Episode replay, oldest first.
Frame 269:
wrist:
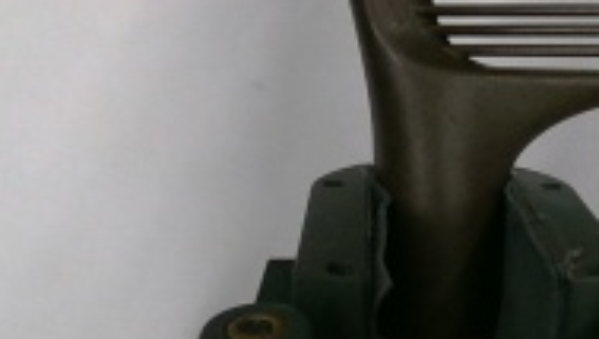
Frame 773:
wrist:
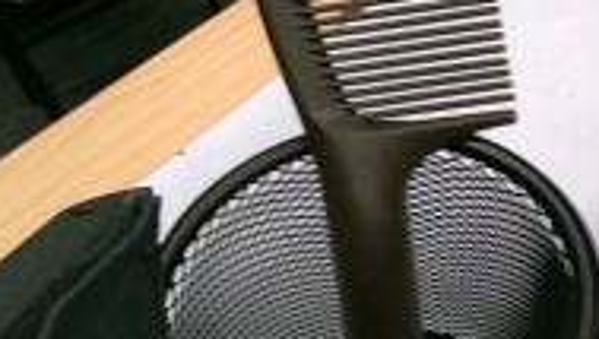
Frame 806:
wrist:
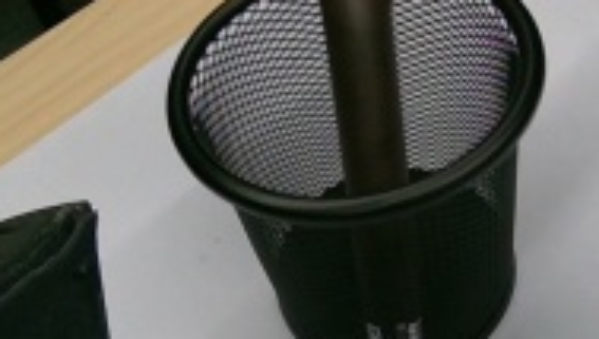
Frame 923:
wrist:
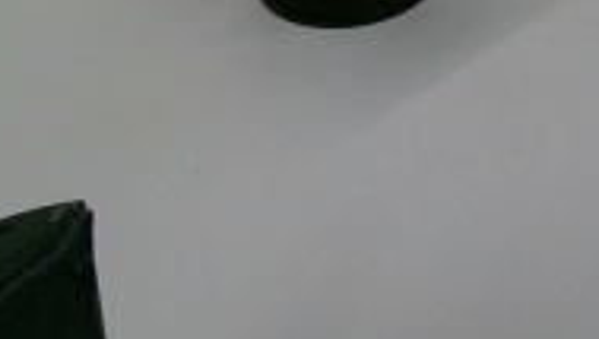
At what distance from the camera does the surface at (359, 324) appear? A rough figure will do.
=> Depth: 19 cm.
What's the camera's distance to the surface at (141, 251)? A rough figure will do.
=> Estimated at 23 cm.
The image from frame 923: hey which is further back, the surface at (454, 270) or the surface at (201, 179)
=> The surface at (201, 179) is the farther one.
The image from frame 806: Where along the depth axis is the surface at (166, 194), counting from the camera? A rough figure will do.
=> The surface at (166, 194) sits about 29 cm away.
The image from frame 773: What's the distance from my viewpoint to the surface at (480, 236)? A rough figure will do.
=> Somewhere near 17 cm.
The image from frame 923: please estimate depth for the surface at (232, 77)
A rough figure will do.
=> About 28 cm from the camera.
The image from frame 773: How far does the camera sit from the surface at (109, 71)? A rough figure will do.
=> 148 cm or so.
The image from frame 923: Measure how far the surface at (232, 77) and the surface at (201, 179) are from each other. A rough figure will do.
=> Approximately 6 cm.
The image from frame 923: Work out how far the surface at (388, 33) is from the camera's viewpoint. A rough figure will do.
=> The depth is 29 cm.
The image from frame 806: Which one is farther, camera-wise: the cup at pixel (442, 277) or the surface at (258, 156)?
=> Probably the surface at (258, 156).
